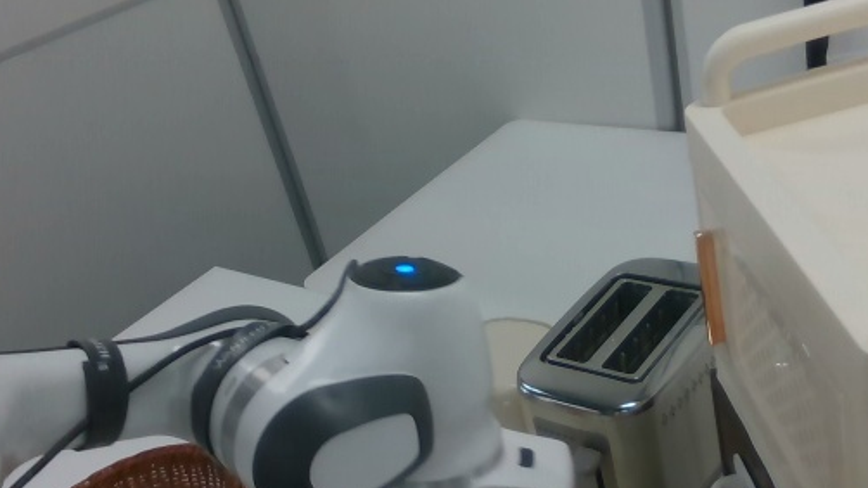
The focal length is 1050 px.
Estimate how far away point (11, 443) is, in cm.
55.4
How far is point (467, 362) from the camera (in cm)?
64.1
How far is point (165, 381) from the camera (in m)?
0.656
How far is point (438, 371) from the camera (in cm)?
63.0
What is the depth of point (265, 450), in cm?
58.4
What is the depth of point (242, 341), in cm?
65.2
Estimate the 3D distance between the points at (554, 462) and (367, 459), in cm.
14.9
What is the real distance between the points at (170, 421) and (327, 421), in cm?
13.8
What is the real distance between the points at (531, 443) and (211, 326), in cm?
22.6
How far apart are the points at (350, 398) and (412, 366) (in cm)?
4.6
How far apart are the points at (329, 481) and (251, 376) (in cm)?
7.9
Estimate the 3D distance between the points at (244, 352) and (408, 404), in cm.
11.0
